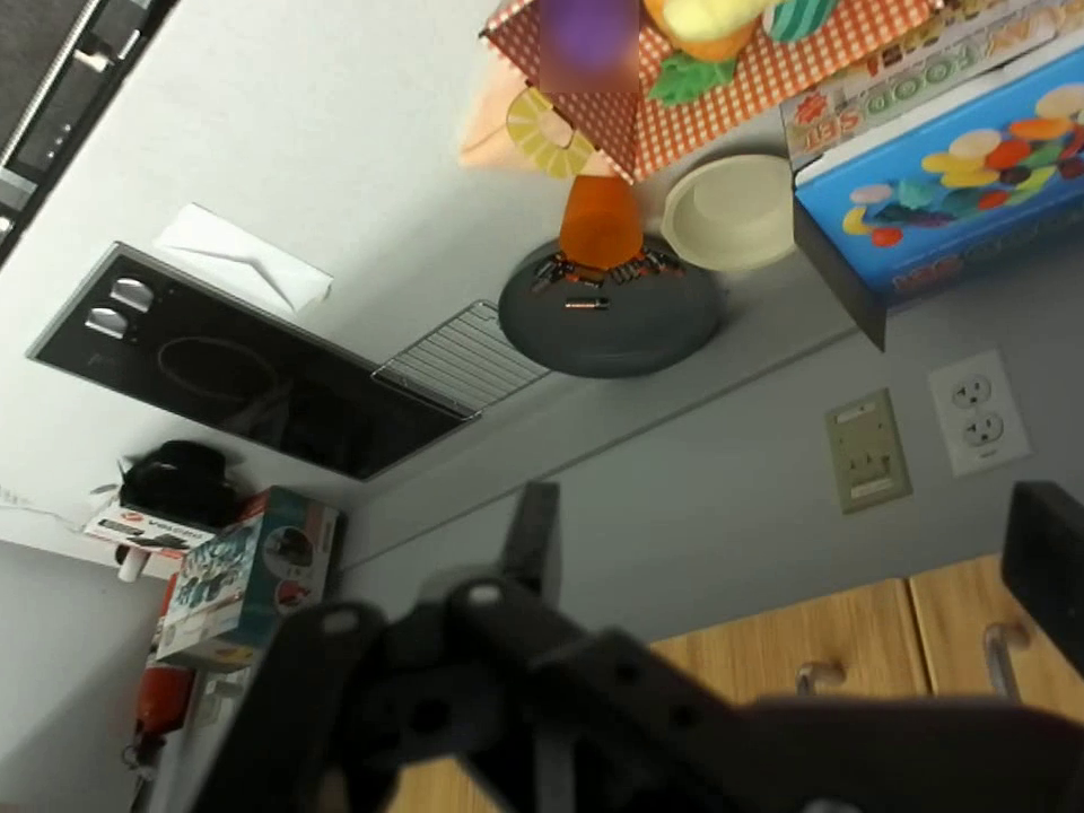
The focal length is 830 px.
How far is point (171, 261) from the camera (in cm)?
91.5
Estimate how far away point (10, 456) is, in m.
1.30
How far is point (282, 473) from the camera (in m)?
1.35
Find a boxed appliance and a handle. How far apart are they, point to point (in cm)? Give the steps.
Boxed appliance: pixel (255, 574), depth ~ 130.7 cm
Handle: pixel (1003, 636), depth ~ 29.9 cm
Offset across the image ~ 73.2 cm
Depth offset = 130.7 - 29.9 = 100.8 cm
Straight-line distance = sqrt(offset across the image**2 + depth offset**2) = sqrt(73.2**2 + 100.8**2) = 124.6 cm
